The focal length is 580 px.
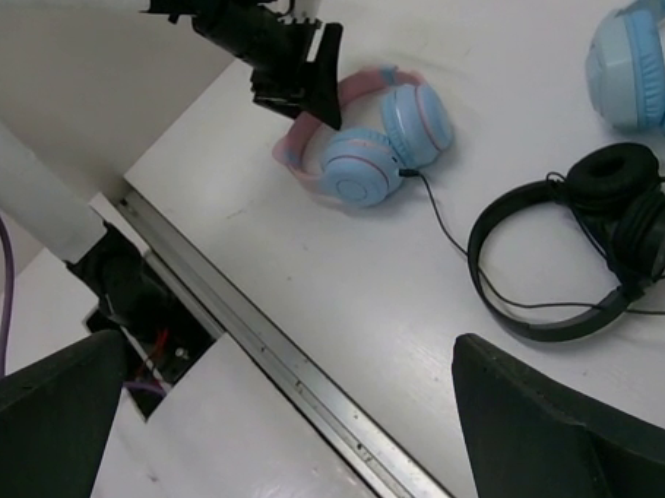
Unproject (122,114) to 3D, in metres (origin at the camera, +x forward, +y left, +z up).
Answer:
(0.825, 0.306, 0.195)

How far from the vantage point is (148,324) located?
627mm

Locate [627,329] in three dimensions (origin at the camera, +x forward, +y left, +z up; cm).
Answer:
(44.1, -22.4, -6.1)

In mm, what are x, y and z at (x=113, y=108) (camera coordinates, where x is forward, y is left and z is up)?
(814, 314, 201)

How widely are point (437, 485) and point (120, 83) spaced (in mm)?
671

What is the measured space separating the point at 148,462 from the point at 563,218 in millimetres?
463

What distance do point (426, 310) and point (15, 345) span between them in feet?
1.898

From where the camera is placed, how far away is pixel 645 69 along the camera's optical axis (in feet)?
1.482

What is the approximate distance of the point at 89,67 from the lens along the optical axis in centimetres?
76.8

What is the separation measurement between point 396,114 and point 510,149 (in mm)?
119

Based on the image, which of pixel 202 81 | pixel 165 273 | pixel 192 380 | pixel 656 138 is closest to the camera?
pixel 656 138

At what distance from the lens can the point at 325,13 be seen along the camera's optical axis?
86.0 cm

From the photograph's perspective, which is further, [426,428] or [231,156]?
[231,156]

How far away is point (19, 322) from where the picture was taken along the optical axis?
79.0 centimetres

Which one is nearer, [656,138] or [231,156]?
[656,138]

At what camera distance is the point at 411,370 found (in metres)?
0.501

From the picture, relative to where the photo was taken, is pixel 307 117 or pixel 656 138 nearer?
pixel 656 138

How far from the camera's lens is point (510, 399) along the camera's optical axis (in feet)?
0.351

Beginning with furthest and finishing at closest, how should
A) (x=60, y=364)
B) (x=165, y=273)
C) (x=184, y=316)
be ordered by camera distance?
(x=165, y=273) > (x=184, y=316) > (x=60, y=364)

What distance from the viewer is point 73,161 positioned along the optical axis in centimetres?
81.0

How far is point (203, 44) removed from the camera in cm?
85.7

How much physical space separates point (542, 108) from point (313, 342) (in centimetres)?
32.9

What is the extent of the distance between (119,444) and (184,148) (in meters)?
0.431
